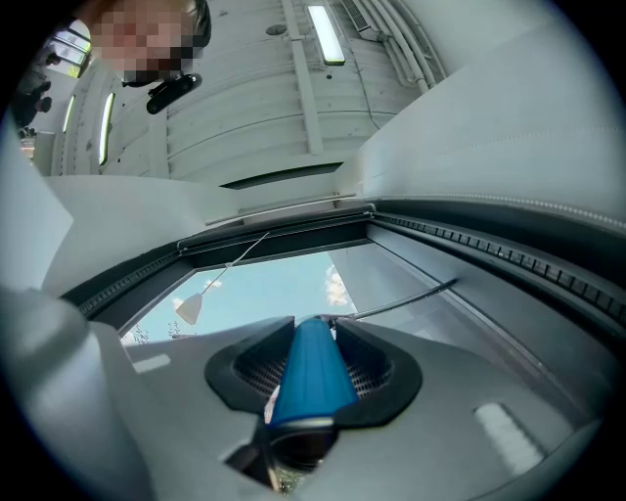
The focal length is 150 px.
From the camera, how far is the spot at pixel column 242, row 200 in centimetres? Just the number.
107
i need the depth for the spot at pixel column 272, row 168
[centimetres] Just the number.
112
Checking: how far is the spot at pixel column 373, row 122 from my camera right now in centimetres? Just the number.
125
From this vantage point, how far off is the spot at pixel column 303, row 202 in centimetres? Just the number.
65
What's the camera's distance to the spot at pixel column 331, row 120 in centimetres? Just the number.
123
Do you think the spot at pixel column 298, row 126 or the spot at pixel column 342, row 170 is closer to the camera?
spot at pixel column 342, row 170
